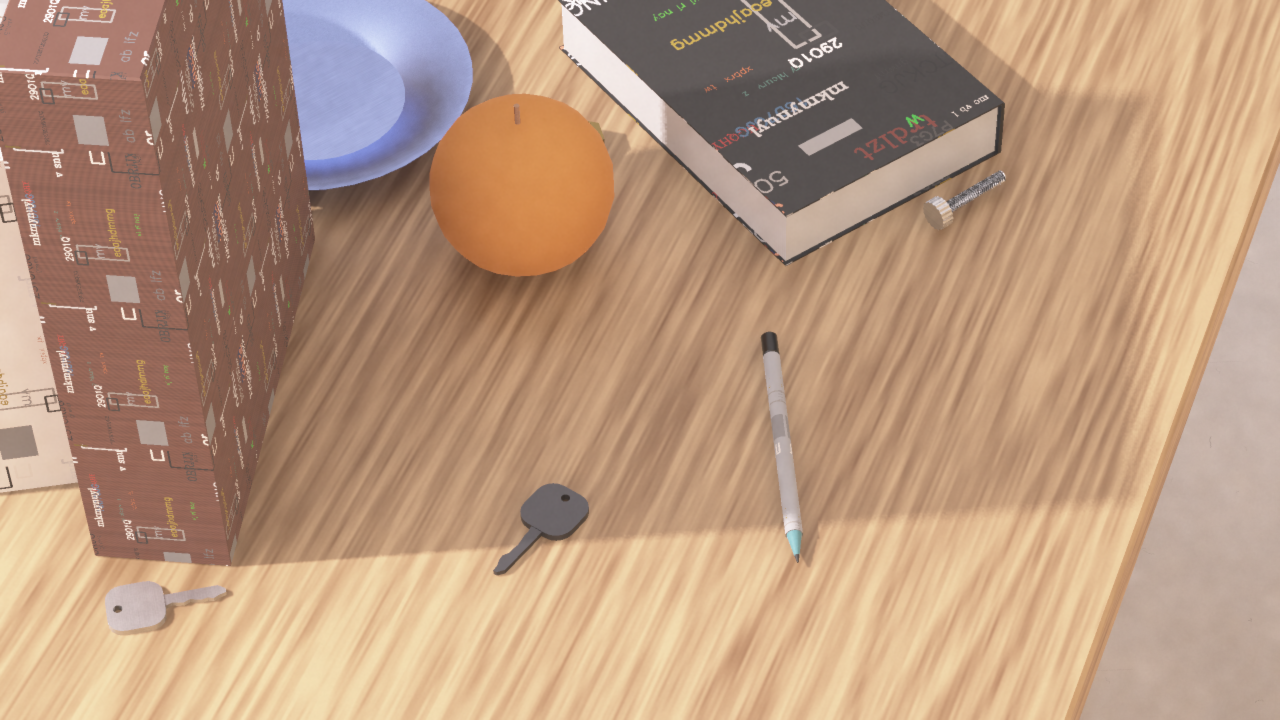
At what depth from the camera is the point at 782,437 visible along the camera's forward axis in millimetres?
1382

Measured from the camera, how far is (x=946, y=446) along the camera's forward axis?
1.386 meters

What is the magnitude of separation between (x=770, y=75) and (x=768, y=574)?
27.3 centimetres

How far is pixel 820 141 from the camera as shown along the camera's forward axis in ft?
4.822

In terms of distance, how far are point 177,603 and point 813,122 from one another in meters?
0.371

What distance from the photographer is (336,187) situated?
1480 mm

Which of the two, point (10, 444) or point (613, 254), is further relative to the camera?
point (613, 254)

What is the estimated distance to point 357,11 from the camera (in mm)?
1569

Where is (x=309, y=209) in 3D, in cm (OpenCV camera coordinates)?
(-14.9, -6.8, 146.1)

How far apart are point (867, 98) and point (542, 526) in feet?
0.897

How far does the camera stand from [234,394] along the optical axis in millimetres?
1334

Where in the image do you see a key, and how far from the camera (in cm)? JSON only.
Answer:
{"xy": [546, 520], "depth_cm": 135.9}

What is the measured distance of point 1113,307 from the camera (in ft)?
4.723

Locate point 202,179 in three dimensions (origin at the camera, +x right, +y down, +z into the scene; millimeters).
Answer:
(-169, -70, 1251)

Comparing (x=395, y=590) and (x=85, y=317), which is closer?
(x=85, y=317)

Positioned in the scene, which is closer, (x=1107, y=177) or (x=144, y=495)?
(x=144, y=495)

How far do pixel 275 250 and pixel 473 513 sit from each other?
0.145 metres

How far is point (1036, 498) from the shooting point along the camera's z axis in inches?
53.76
